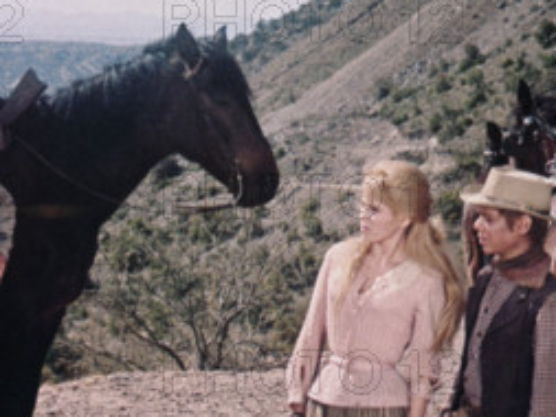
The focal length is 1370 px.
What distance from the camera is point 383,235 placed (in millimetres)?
5233

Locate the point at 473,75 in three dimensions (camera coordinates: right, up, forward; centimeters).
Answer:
(686, 467, 4805)

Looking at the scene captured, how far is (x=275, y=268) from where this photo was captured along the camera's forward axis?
20.5m

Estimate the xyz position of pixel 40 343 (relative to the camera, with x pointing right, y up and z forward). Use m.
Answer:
(-1.29, -0.74, 7.53)

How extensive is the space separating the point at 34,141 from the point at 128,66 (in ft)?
2.15

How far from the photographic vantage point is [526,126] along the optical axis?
11074 millimetres

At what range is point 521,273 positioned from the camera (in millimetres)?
4978

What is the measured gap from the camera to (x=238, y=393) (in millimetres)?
11343

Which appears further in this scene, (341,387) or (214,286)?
(214,286)

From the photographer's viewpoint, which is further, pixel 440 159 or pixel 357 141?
pixel 357 141

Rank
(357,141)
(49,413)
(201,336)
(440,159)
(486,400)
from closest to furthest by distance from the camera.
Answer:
(486,400) < (49,413) < (201,336) < (440,159) < (357,141)

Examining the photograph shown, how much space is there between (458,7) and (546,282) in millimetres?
58975

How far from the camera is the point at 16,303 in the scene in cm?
747

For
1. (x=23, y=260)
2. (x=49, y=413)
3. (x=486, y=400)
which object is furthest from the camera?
(x=49, y=413)

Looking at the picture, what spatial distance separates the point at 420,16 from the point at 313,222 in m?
33.9

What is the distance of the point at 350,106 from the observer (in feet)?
183

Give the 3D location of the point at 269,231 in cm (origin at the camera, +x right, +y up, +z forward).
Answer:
(-23, -63, 3733)

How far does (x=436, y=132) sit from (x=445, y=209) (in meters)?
14.7

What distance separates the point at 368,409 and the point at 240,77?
279 cm

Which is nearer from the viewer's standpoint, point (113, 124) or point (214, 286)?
point (113, 124)

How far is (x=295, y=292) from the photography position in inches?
1088

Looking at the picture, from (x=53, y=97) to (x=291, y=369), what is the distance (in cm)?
271

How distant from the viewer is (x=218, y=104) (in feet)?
24.8
